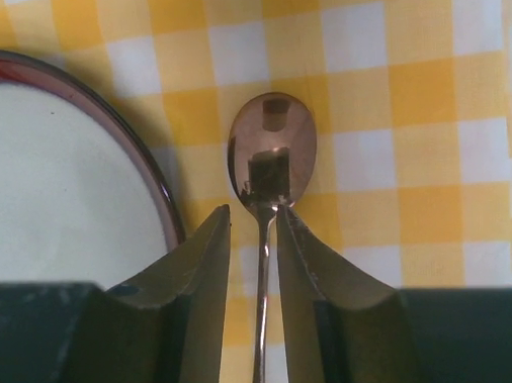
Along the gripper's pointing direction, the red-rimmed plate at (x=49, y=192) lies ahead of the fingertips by 1.5 inches.
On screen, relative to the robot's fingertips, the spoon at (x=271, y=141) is higher.
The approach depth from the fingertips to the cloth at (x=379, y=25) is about 2.5 inches.
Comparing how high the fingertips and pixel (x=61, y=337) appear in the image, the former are higher.
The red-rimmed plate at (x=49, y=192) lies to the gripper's left.
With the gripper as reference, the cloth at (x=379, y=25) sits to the right.
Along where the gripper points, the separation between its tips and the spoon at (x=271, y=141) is 1.2 inches.
